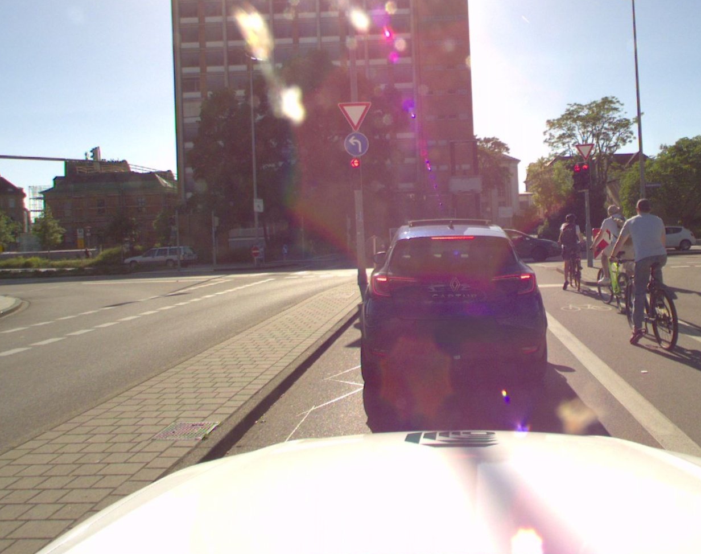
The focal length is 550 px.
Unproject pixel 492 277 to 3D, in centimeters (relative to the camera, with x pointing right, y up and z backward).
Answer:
(131, -1, -488)

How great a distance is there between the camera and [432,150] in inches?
3052

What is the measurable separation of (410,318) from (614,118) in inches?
2781

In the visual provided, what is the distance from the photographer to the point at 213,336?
8.68 meters

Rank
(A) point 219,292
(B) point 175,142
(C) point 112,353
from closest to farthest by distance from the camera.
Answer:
(C) point 112,353, (A) point 219,292, (B) point 175,142

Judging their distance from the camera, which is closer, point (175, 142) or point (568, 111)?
point (568, 111)

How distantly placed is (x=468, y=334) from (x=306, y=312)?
16.5ft

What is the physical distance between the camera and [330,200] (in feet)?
170

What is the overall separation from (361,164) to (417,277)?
166 feet

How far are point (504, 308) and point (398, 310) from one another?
3.15 ft

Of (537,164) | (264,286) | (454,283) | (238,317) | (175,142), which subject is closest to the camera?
(454,283)

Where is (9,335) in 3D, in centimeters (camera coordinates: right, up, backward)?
(-571, -91, -1079)

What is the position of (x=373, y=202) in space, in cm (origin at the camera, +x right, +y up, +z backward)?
(254, 715, -5362)

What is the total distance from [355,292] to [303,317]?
3140 millimetres

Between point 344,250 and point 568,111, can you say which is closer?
point 344,250

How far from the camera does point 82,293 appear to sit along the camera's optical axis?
20142 mm

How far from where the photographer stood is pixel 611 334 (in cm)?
716

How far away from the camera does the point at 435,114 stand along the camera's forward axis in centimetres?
7703

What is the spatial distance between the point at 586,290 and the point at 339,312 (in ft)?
19.6

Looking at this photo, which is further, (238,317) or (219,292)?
(219,292)

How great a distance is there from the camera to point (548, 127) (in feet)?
211

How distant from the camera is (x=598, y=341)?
6.72m

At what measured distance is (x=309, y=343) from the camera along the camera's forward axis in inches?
276
